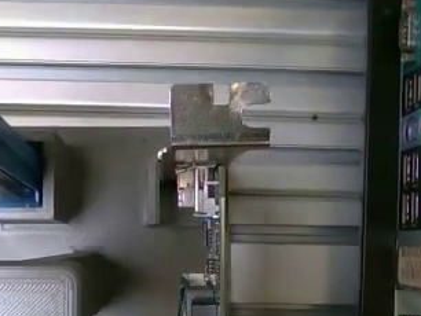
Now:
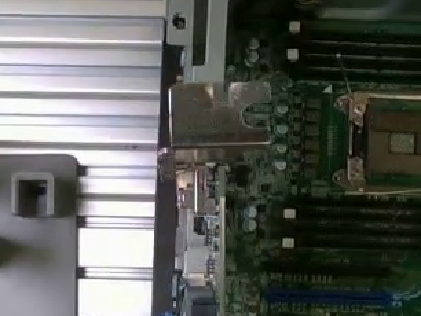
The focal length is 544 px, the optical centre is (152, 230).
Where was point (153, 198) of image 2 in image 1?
[345, 197]
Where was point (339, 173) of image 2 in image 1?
out of view
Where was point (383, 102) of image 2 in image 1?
out of view
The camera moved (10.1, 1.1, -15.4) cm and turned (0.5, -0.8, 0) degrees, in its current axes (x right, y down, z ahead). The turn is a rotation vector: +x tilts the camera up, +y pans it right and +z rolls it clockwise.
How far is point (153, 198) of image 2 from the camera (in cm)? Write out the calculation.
Same point in image 1: (345, 197)
Lens distortion: small
Corrected for the turn = (345, 197) rotated by (-0.5, 0.8, 0) degrees = (353, 202)
Disparity in x = 353 - 153 = 200 px
Pixels from centre = 353 - 152 = 201 px
Depth = (focal length * move right - pixels from centre * move ahead) / disparity = (544 * 10.1 - 201 * (-15.4)) / 200 = (5494.4 - (-3095.4)) / 200 = 8589.8 / 200 = 42.9 cm
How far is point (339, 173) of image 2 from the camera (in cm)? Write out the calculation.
Same point in image 1: out of view, so can't triangulate
Depth by eye ~ 40.2 cm
